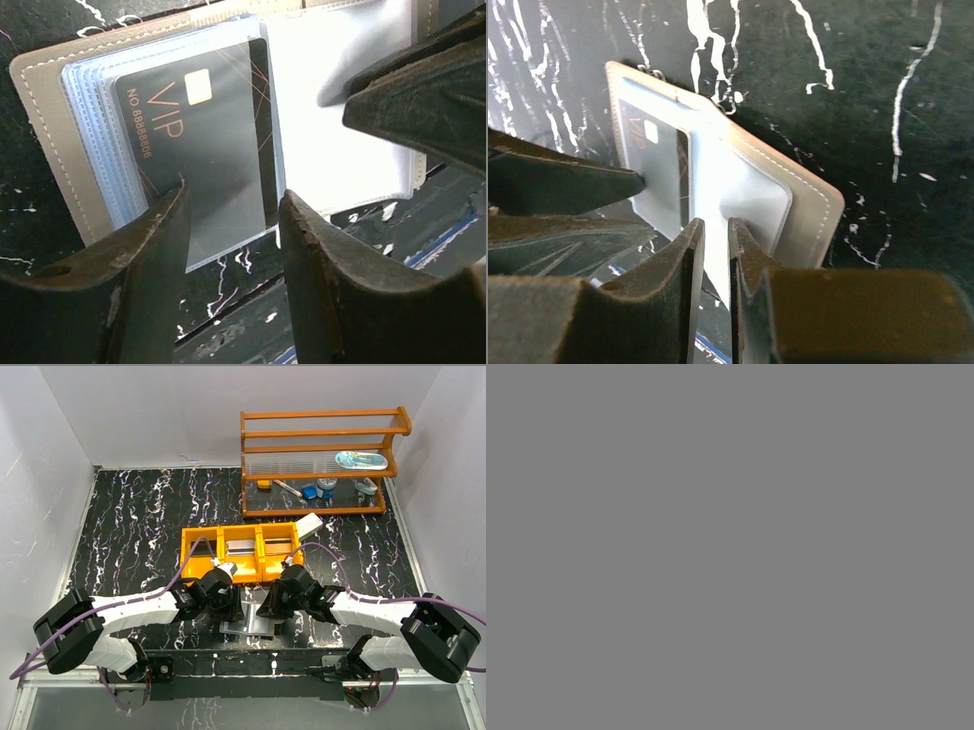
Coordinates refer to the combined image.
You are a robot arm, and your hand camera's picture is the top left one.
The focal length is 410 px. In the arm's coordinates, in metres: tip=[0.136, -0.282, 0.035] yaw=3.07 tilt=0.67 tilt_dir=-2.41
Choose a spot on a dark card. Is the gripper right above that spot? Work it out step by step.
Dark card: at (208, 144)
Spot straight below the gripper: (219, 185)
Error right in the picture ≈ -0.004 m
Error up in the picture ≈ 0.018 m
Picture right, in the arm's axes = (cos(yaw), sin(yaw)) = (cos(3.07), sin(3.07)) = (-0.997, 0.072)
Picture up, in the arm's axes = (-sin(yaw), cos(yaw)) = (-0.072, -0.997)
Move = error right · picture right + error up · picture up = -0.004 · (-0.997, 0.072) + 0.018 · (-0.072, -0.997) = (0.003, -0.018) m
Goal = tip + move = (0.136, -0.282) + (0.003, -0.018) = (0.139, -0.300) m
Distance to move = √(0.003² + (-0.018)²) = 0.018 m
Lined up (within 0.02 m)? 0.018 < 0.02, so yes
